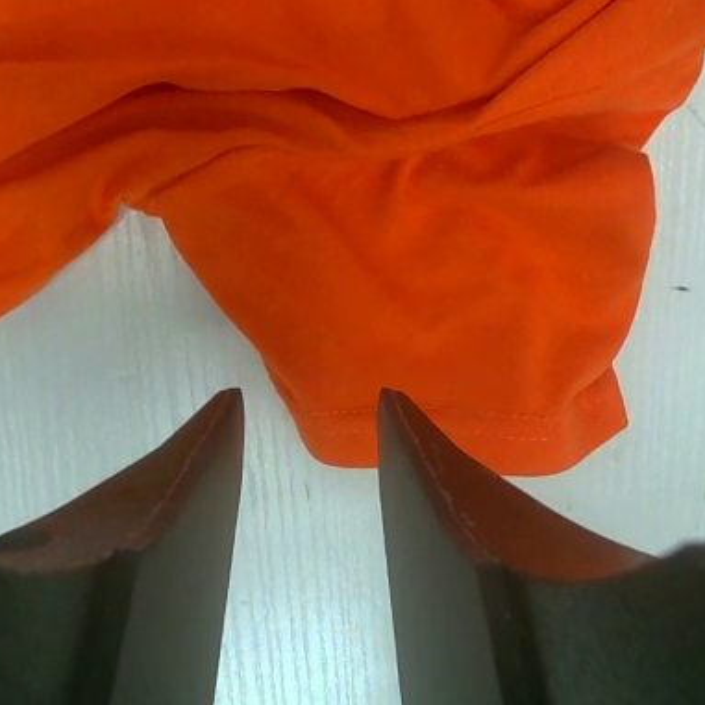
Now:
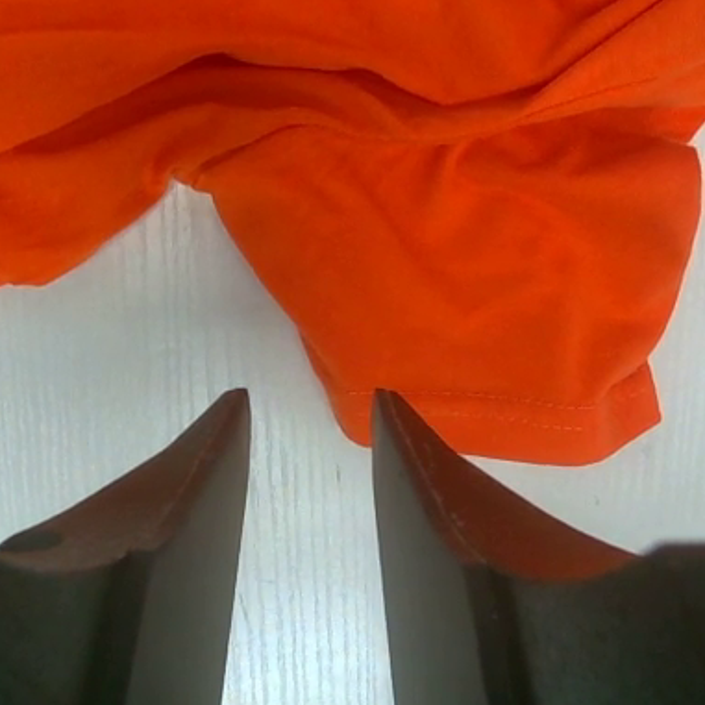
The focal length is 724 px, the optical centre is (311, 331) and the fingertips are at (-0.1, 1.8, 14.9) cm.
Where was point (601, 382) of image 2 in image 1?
[566, 389]
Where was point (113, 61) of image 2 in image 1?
[55, 92]
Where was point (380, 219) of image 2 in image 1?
[336, 236]
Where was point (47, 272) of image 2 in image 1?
out of view
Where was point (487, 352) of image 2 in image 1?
[450, 365]
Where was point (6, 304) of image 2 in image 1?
out of view
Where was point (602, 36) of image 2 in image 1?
[550, 44]
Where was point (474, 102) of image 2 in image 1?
[424, 116]
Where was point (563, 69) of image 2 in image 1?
[512, 79]
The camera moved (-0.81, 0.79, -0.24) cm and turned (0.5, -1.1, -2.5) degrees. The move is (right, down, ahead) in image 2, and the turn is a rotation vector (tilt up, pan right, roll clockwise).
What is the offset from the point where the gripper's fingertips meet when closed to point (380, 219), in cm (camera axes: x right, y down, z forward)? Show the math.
Match in image 1: (336, 236)
Lens distortion: small
Corrected for the turn = (336, 236) rotated by (-0.5, 1.1, 2.5) degrees = (354, 244)
Disparity in x = 354 - 380 = -26 px
Pixels from centre = 354 - 311 = 43 px
Depth = (focal length * move right - pixels from centre * move ahead) / disparity = (724 * (-0.81) - 43 * (-0.24)) / (-26) = (-586.44 - (-10.32)) / (-26) = -576.12 / (-26) = 22.2 cm
Right of the camera = (x - centre x) * depth / focal length = (380 - 311) * 22.2 / 724 = 2.1 cm
Down from the camera = (y - centre y) * depth / focal length = (219 - 331) * 22.2 / 724 = -3.4 cm
From the fingertips = (right, down, depth) - fingertips = (2.1, -3.4, 22.2) - (-0.1, 1.8, 14.9) = (2.2, -5.2, 7.3) cm
Between the fingers? no
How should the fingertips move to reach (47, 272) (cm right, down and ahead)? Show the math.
Match in image 1: out of view, so can't triangulate
Depth ~ 20.7 cm
Right of the camera = (x - centre x) * depth / focal length = (47 - 311) * 20.7 / 724 = -7.5 cm
Down from the camera = (y - centre y) * depth / focal length = (272 - 331) * 20.7 / 724 = -1.7 cm
From the fingertips = (right, down, depth) - fingertips = (-7.5, -1.7, 20.7) - (-0.1, 1.8, 14.9) = (-7.4, -3.5, 5.8) cm
Between the fingers? no
